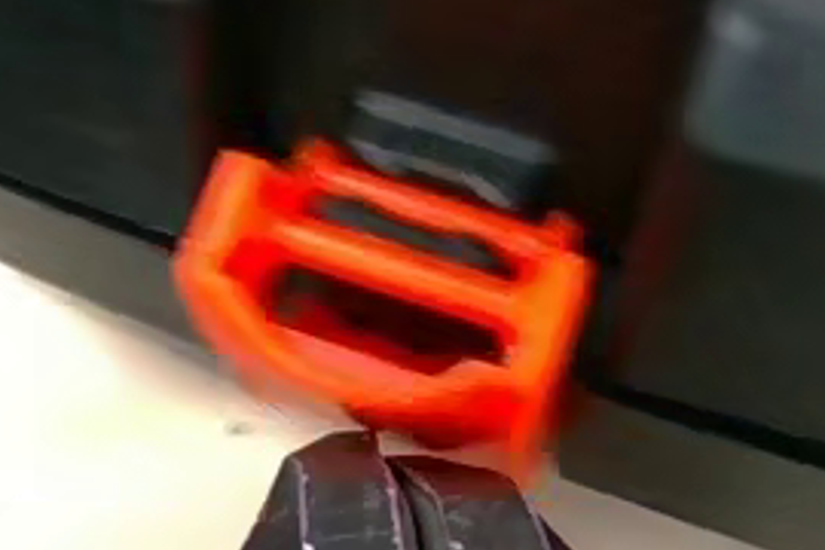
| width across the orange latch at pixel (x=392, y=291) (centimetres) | 1.7 |
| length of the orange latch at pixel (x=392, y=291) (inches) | 1.1 |
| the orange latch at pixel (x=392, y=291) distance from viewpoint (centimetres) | 8.3 |
